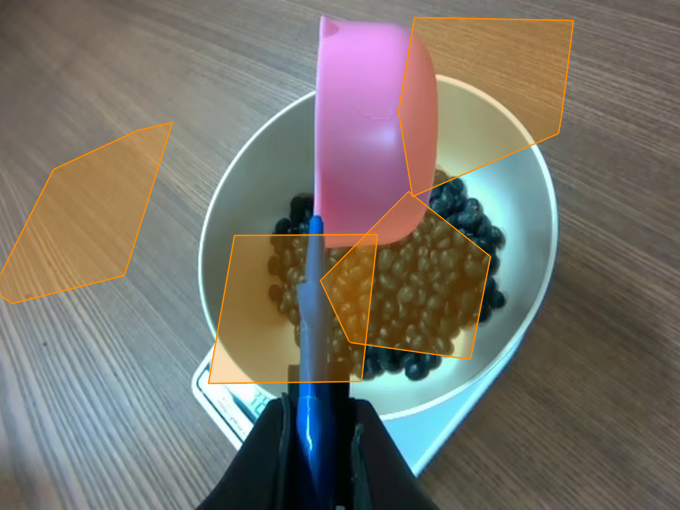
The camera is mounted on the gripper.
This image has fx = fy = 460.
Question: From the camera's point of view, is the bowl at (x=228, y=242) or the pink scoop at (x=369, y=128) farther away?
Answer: the bowl

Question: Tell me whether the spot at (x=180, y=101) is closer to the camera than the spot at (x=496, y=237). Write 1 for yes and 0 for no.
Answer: 0

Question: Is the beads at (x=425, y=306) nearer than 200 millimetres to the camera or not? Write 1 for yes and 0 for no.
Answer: 0

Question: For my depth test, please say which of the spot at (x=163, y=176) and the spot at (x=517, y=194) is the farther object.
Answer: the spot at (x=163, y=176)

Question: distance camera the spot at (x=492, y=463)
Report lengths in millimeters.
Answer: 250 millimetres

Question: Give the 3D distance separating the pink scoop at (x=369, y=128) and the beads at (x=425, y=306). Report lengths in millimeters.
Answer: 130 millimetres

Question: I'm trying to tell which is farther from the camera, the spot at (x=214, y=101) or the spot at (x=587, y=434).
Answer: the spot at (x=214, y=101)

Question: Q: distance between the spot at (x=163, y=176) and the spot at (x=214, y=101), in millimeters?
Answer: 84 millimetres

